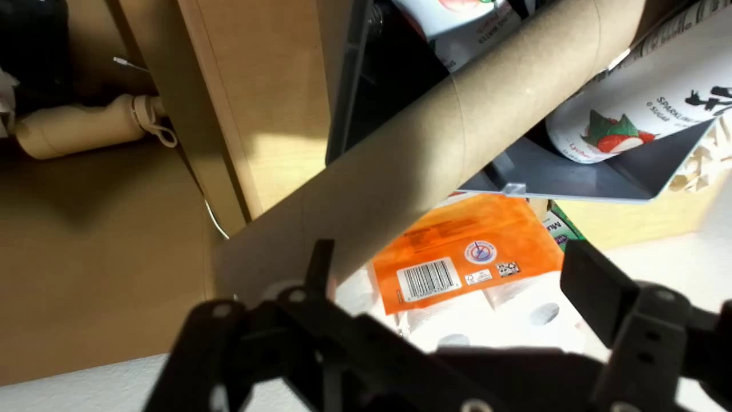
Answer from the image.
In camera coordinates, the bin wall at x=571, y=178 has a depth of 28 centimeters.
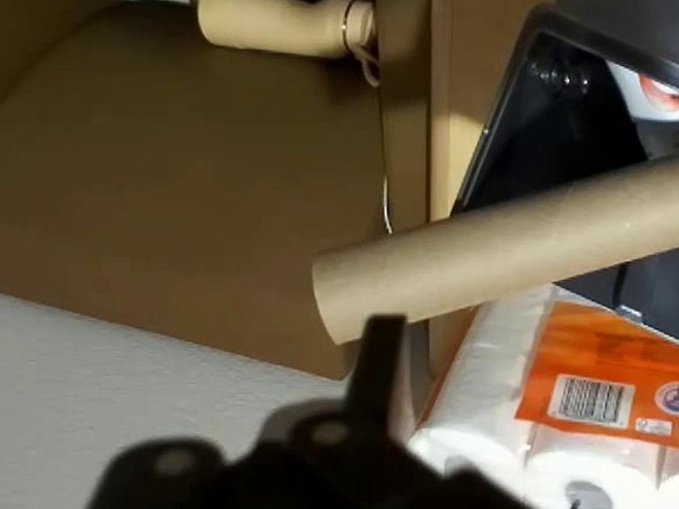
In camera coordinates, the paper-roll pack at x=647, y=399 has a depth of 66 centimeters.
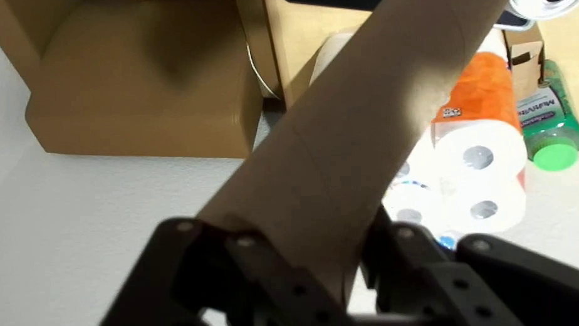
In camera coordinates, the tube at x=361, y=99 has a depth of 15 centimeters.
